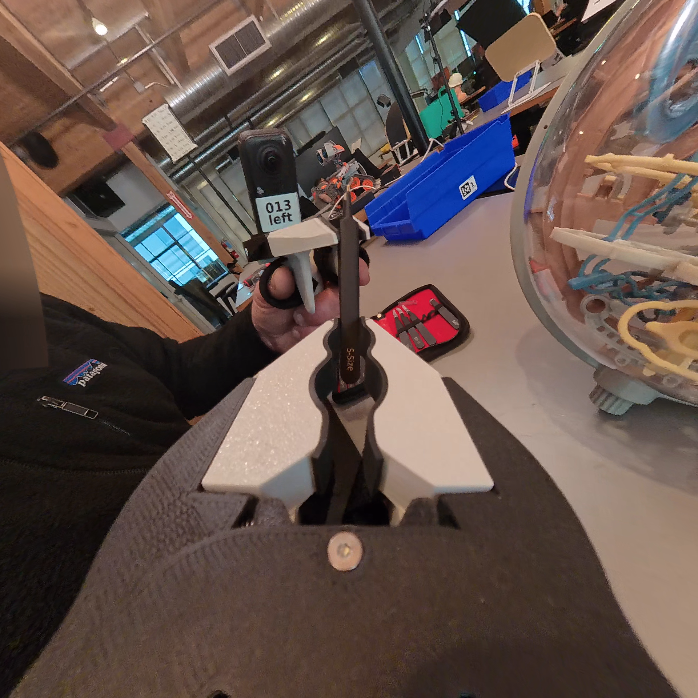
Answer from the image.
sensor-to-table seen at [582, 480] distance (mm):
172
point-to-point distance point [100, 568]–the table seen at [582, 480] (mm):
221
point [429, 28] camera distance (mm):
1795
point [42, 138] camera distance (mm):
3606
